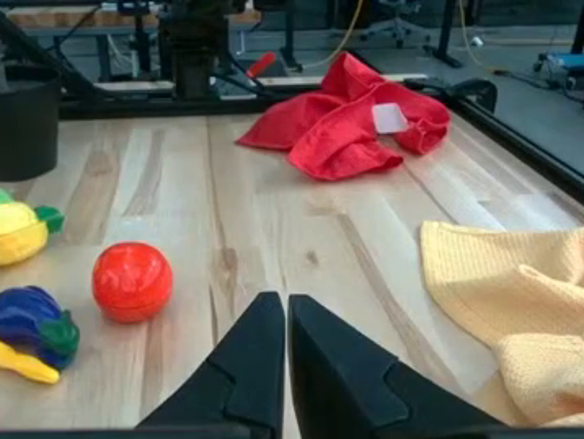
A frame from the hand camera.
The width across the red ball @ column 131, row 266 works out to 5 centimeters.
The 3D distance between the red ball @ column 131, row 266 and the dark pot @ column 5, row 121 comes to 26 centimeters.
